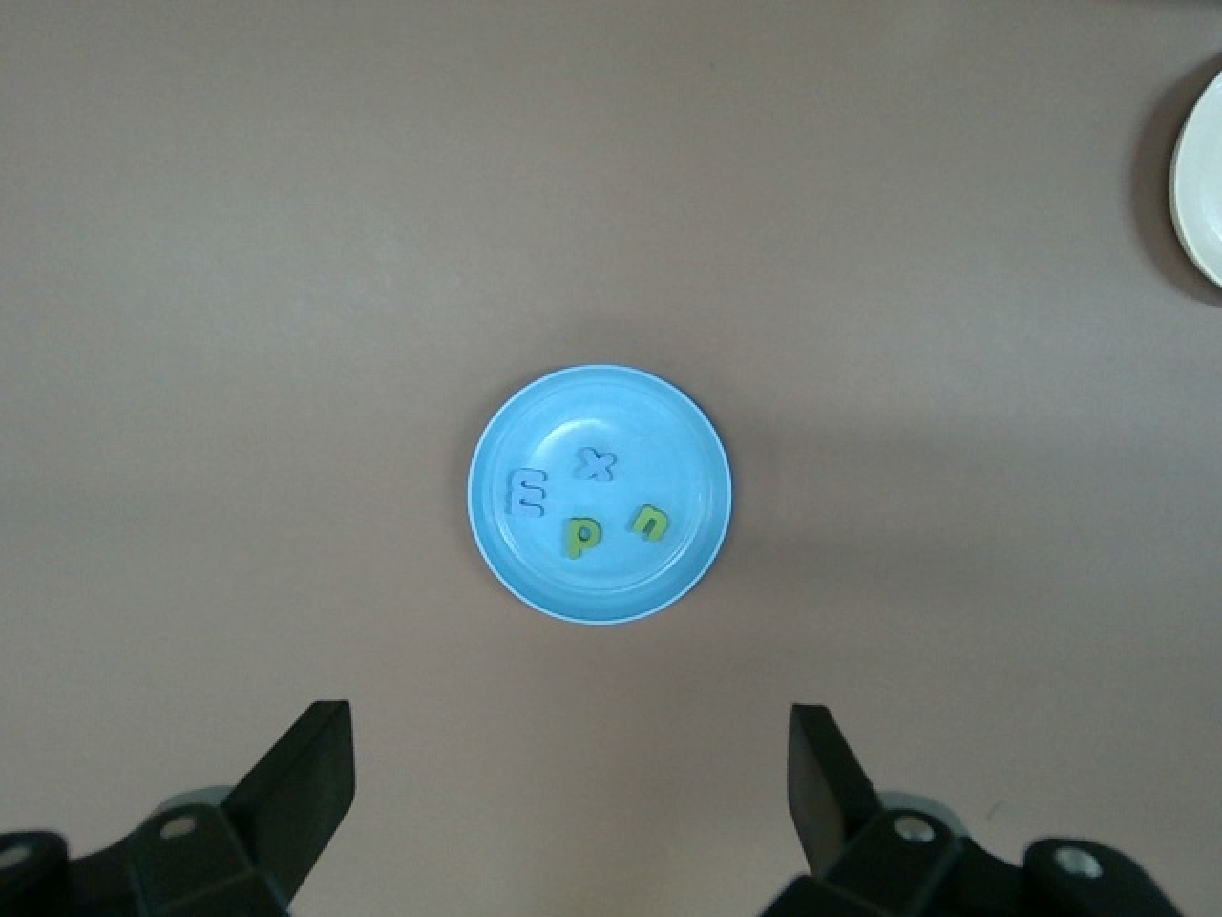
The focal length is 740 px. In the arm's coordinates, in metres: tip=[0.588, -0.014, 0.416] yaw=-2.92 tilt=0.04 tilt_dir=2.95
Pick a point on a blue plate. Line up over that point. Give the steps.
Blue plate: at (659, 411)
Going straight down, the gripper lands at: (583, 490)
Offset right in the image ≈ 0.060 m
Offset up in the image ≈ 0.060 m
Image right, in the arm's axes = (cos(yaw), sin(yaw)) = (cos(-2.92), sin(-2.92)) = (-0.976, -0.220)
Image up, in the arm's axes = (-sin(yaw), cos(yaw)) = (0.220, -0.976)
Move = offset right × image right + offset up × image up = 0.060 × (-0.976, -0.220) + 0.060 × (0.220, -0.976) = (-0.045, -0.072) m
New position = tip + move = (0.588, -0.014) + (-0.045, -0.072) = (0.543, -0.086) m
Distance to move = √((-0.045)² + (-0.072)²) = 0.085 m
Lined up already (within 0.02 m)? 0.085 ≥ 0.02, so no
